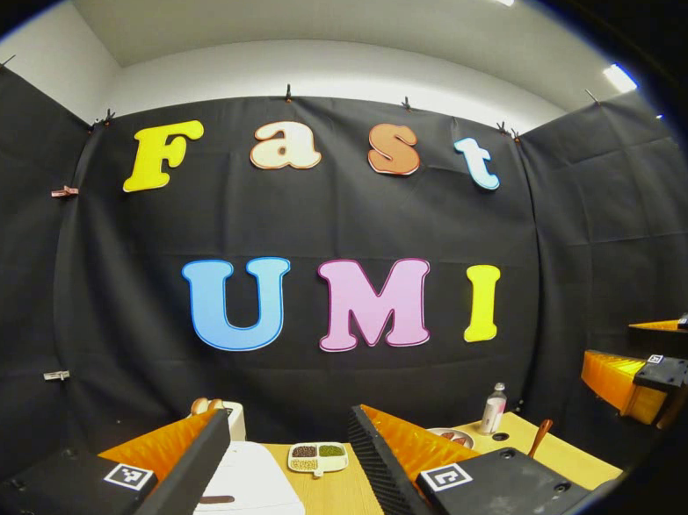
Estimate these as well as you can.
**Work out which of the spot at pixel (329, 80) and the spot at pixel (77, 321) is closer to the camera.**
the spot at pixel (77, 321)

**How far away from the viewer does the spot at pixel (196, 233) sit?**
768 mm

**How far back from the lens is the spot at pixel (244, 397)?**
710 mm

